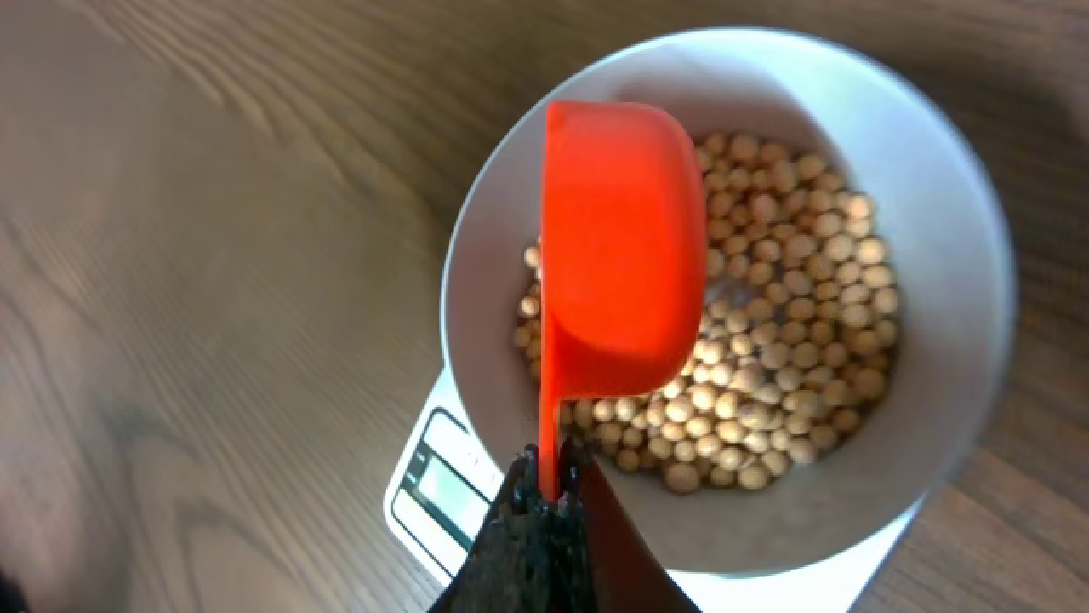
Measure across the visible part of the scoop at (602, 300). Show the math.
Real size ~ 2.8 cm
Opposite edges: (542, 300), (702, 301)
Size in pixels = sqrt((702 - 542)**2 + (301 - 300)**2) = 160 px
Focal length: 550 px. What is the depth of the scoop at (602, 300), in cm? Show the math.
Distance from the camera = focal length * real size / size in pixels = 550 * 2.8 / 160 = 9.6 cm
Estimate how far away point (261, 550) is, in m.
0.286
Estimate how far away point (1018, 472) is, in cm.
15.5
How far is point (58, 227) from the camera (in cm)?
43.3
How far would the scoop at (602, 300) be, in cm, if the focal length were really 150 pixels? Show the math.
Distance from the camera = focal length * real size / size in pixels = 150 * 2.8 / 160 = 2.6 cm
